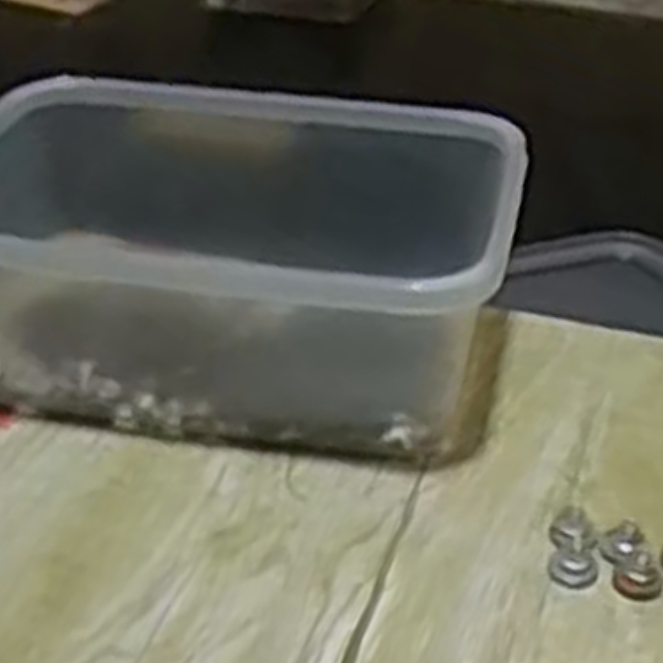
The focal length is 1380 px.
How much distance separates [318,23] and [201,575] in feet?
2.670

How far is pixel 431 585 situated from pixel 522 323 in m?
0.180

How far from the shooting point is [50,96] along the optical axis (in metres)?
0.625

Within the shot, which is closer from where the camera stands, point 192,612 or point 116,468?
point 192,612

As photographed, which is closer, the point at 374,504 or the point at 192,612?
the point at 192,612

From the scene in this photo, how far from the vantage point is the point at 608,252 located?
88.2cm

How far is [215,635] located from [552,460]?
16.2cm

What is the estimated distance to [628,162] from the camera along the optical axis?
252.7cm

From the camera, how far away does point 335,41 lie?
4.074ft

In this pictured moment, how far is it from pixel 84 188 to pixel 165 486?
0.199 m

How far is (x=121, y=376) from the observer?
58.2 centimetres

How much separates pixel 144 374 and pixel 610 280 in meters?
0.370

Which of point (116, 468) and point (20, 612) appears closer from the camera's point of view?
point (20, 612)

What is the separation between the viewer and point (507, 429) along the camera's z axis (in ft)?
1.892

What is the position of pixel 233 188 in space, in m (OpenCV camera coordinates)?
(-0.049, -0.071, 0.694)

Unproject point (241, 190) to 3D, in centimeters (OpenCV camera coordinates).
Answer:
(-4.5, -7.0, 69.4)

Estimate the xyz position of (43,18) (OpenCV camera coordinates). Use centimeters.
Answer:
(-23.8, -25.8, 114.3)

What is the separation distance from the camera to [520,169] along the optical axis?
1.987ft

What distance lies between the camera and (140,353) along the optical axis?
0.596m

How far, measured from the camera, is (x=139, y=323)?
0.611 m

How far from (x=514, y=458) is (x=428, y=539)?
0.202 feet
